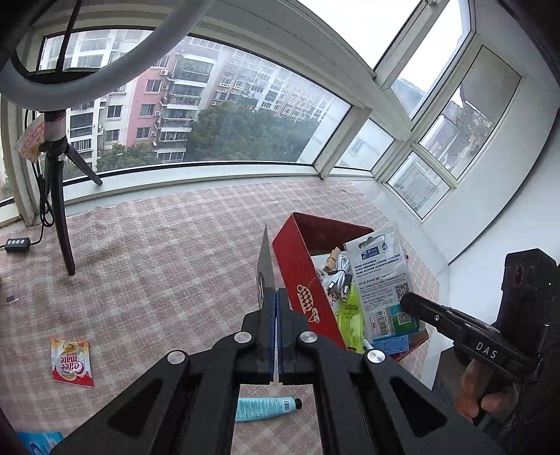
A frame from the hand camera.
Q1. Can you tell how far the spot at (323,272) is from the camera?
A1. 35.6cm

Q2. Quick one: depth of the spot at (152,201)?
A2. 36.1cm

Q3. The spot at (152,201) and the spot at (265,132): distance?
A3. 34.1cm

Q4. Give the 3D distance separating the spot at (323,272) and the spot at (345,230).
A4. 14.5cm

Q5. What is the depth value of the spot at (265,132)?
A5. 52.7cm

